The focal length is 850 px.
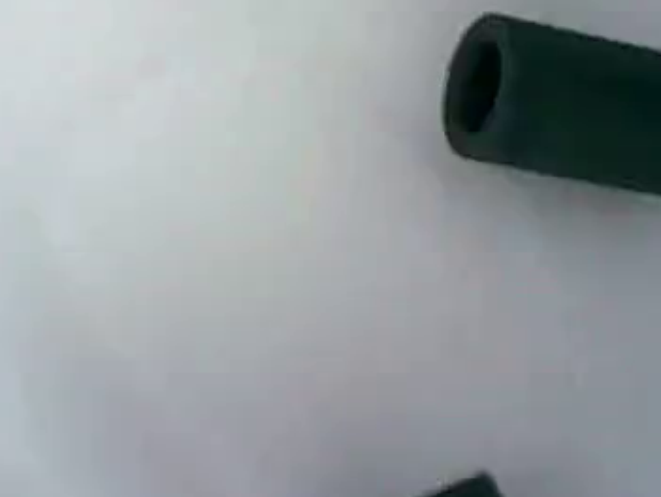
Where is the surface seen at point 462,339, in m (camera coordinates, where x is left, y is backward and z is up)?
(-0.018, -0.123, -0.012)

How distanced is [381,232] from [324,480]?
0.110 ft

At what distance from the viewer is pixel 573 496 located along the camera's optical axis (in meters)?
0.128

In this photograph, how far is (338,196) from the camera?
0.386 ft

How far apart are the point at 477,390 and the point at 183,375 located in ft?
0.137

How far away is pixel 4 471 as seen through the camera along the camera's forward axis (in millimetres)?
96

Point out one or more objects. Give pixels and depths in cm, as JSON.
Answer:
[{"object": "black cylindrical sleeve", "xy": [603, 108], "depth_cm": 11.3}]

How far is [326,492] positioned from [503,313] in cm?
3.6

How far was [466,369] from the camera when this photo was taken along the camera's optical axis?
0.123 m

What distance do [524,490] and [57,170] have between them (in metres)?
0.076

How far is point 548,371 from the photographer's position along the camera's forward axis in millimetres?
129

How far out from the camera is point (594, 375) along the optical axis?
0.132m

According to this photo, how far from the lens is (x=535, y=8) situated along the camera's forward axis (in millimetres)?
136

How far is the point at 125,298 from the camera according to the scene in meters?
0.104

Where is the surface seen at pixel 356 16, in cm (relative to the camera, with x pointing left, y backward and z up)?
(-0.4, -12.2, 3.3)
